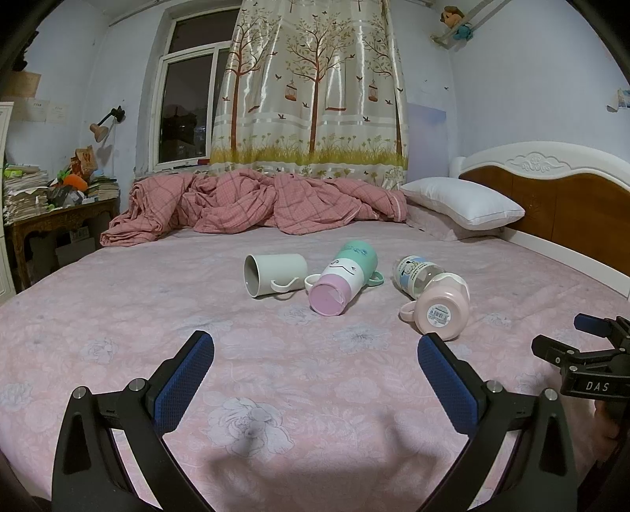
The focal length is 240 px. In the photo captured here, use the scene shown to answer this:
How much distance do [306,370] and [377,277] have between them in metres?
0.324

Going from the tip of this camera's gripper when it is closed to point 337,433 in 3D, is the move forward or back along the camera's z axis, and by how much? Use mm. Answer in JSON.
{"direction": "forward", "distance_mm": 42}

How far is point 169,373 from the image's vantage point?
0.071 meters

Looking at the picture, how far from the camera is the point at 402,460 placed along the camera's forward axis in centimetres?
13.7

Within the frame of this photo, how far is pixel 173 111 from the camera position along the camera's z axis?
1.314 meters

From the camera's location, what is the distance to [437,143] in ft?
4.591

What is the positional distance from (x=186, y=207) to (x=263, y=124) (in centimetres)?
64.2

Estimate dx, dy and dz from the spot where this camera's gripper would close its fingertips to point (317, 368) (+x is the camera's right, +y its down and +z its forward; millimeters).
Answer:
(5, 89, 135)

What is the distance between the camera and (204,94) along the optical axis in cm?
129.7

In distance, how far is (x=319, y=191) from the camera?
119.2 centimetres

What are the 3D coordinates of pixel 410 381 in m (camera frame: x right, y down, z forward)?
(0.110, 0.134, 0.233)

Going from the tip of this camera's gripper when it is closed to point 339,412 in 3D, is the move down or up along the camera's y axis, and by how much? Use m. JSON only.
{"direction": "down", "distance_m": 0.106}

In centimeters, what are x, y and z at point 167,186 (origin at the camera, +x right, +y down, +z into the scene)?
(-68.9, -36.0, 95.6)

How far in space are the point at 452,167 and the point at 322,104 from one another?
3.254ft

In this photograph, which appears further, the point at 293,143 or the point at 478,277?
the point at 293,143

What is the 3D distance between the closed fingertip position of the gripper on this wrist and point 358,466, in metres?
0.129

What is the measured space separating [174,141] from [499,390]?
195.5 centimetres

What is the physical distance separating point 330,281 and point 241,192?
2.818ft

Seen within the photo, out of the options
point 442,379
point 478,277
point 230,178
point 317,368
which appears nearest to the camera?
point 442,379

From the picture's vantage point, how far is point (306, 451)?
0.501 ft

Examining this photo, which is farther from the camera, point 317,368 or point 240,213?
point 240,213

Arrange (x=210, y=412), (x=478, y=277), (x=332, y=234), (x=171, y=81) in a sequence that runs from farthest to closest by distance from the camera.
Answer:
1. (x=171, y=81)
2. (x=332, y=234)
3. (x=478, y=277)
4. (x=210, y=412)

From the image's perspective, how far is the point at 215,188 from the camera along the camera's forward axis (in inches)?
43.58

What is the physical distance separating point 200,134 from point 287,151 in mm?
693

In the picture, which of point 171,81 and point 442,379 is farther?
point 171,81

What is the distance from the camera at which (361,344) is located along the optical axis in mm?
311

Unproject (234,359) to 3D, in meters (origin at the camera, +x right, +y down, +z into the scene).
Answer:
(-0.097, 0.119, 0.272)
